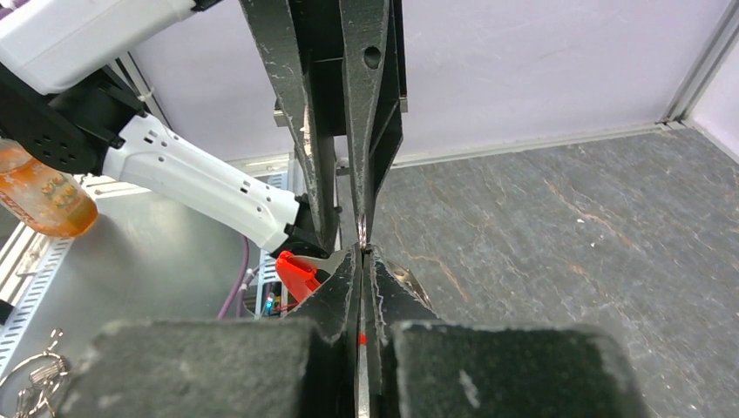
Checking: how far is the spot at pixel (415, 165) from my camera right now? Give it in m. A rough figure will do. about 0.71 metres
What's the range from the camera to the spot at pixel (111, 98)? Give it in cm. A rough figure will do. about 36 centimetres
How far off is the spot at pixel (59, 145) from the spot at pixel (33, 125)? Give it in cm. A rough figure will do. about 2 centimetres
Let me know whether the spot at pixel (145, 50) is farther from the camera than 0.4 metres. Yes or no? yes
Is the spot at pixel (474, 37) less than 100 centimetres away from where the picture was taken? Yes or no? yes
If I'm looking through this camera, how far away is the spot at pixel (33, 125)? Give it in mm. about 316 millimetres
